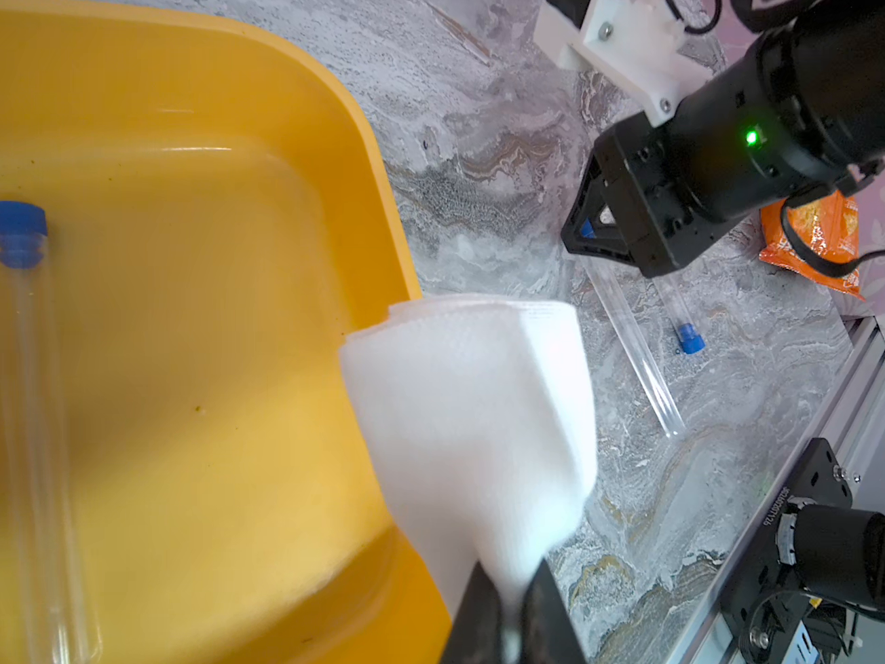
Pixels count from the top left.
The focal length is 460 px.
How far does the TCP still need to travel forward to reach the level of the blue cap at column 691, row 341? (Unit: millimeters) 245mm
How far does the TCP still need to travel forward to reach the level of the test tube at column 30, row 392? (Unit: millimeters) 73mm
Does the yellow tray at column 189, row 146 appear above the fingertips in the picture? yes
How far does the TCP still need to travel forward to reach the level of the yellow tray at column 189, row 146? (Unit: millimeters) 151mm
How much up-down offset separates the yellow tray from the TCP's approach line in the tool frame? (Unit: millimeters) up by 61mm
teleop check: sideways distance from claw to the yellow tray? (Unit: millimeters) left by 143mm
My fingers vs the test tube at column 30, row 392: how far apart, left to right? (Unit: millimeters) left by 173mm
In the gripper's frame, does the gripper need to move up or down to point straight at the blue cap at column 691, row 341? down
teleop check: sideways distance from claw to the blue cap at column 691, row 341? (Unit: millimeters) right by 139mm
